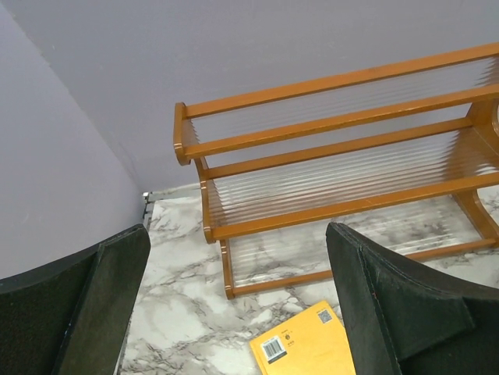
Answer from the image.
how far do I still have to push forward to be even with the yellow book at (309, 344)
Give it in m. approximately 0.04 meters
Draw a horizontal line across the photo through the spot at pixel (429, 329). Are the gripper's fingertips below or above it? above
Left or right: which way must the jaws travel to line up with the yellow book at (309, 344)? right
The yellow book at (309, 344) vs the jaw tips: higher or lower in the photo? lower
